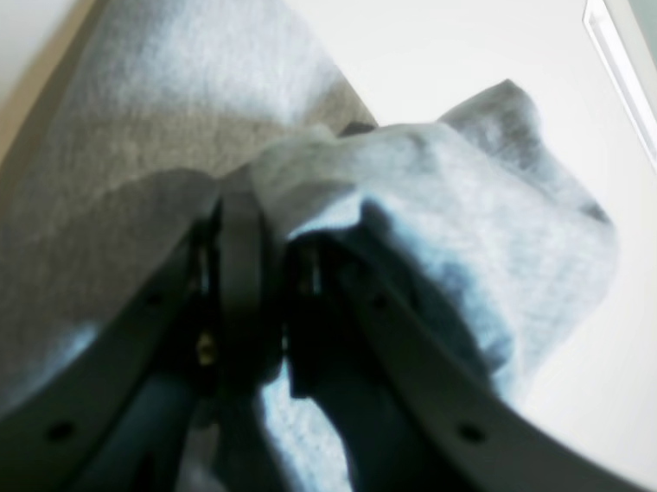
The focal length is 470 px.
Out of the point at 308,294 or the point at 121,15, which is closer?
the point at 308,294

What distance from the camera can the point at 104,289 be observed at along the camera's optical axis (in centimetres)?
12.0

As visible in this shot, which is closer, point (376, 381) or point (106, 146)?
point (376, 381)

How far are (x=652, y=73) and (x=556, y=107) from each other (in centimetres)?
29.6

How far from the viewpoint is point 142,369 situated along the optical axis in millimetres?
65

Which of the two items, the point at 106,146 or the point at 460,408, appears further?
the point at 106,146

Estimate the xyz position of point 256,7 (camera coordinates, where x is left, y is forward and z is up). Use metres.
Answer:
(0.028, 0.183, 0.091)

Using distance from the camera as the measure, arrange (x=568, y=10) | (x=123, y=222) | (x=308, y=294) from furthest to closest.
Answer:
(x=568, y=10) → (x=123, y=222) → (x=308, y=294)

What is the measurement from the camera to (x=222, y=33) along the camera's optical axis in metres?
0.171

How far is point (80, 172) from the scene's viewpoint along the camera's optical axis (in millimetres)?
127

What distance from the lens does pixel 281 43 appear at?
19.1 cm

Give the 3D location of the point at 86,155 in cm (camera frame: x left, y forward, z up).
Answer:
(7.0, 13.1, 2.6)

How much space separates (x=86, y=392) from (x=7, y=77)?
0.334 feet

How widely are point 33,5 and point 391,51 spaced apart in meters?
0.165

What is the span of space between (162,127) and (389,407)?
120mm

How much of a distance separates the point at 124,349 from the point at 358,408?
0.127ft

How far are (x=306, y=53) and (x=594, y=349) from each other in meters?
0.337

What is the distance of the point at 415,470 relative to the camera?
0.062 meters

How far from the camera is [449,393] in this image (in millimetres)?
66

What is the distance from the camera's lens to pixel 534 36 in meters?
0.372

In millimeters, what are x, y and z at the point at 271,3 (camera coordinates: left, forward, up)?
(23, 189, 95)

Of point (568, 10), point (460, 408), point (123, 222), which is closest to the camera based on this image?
point (460, 408)

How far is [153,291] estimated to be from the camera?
0.084 m
